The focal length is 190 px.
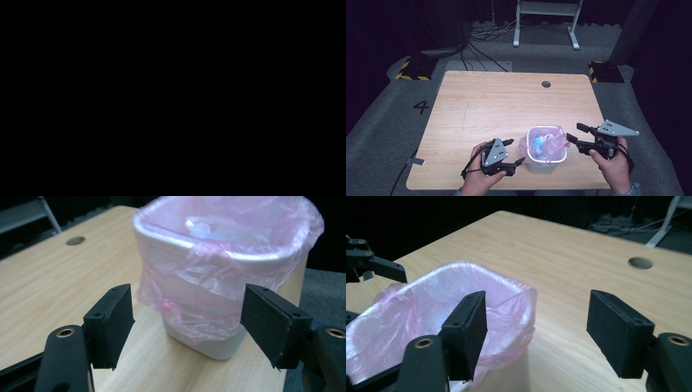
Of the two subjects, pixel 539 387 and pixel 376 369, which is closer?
pixel 376 369

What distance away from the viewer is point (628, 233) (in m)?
1.809

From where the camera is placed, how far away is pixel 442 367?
0.054 m

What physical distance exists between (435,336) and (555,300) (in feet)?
1.045

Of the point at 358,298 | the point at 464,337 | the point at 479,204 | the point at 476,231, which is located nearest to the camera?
the point at 464,337

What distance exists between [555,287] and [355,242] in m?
0.323

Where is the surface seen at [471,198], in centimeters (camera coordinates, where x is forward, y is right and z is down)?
(124.8, -31.1, -63.3)

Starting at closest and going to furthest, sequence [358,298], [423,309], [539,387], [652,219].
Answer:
1. [423,309]
2. [539,387]
3. [358,298]
4. [652,219]

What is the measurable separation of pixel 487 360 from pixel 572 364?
194 mm

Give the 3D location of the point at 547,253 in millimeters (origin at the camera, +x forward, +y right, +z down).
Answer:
(495, 76, -106)

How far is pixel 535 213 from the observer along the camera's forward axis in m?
1.676

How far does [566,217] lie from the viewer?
65.83 inches

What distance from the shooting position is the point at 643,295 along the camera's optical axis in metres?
0.356

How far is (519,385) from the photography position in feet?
0.713

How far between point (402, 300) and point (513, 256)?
0.350 m

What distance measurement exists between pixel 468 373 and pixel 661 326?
34.1cm

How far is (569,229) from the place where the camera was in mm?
581

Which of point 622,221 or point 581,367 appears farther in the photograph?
point 622,221

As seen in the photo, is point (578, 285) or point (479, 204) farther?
point (479, 204)

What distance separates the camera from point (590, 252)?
1.567 ft

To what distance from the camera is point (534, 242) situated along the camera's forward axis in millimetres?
542

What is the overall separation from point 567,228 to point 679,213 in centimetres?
179.6

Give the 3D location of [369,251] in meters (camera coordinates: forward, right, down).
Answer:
(0.224, -0.176, -0.050)
